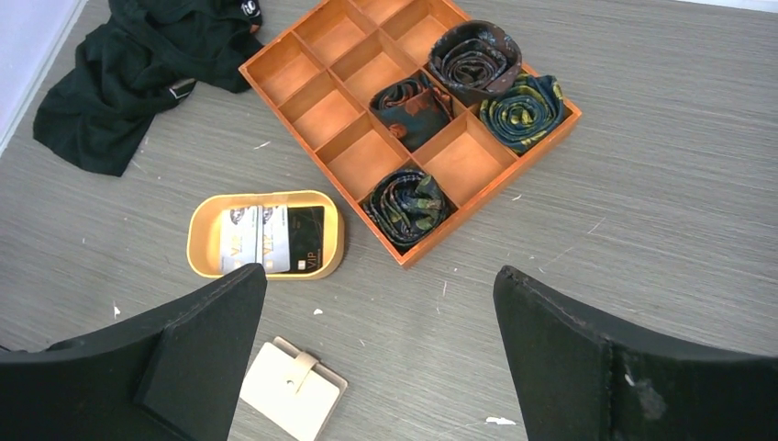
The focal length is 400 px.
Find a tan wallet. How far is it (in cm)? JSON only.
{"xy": [293, 390], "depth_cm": 43.6}
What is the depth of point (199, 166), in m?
0.55
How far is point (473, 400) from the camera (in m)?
0.42
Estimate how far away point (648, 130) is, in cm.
46.2
